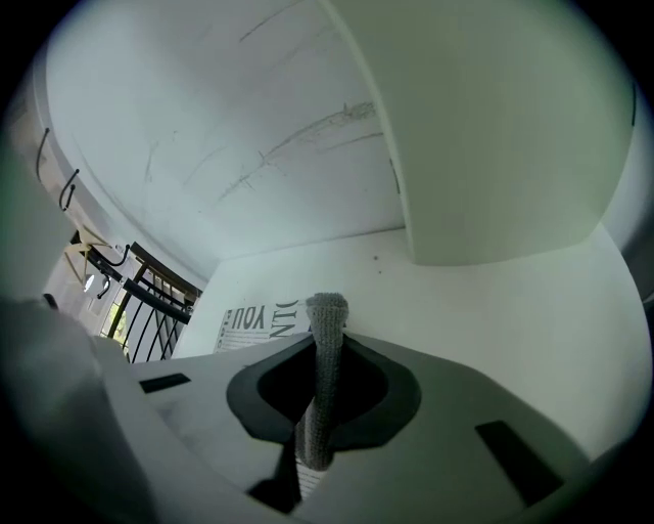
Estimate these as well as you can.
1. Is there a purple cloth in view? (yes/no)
no
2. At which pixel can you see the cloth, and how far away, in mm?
x=328, y=307, 92 mm
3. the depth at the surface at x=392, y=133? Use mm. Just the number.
67
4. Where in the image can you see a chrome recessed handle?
not in this picture
